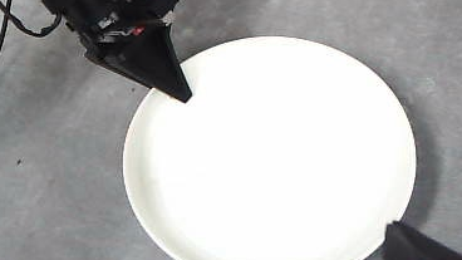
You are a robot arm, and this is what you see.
**What forward advance puts the fingertips level with the white plate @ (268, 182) (cm)? Leave out the unit.**
27.1

**What's the lateral misalignment of the white plate relative to the jaws (cm)?**
6.9 to the right

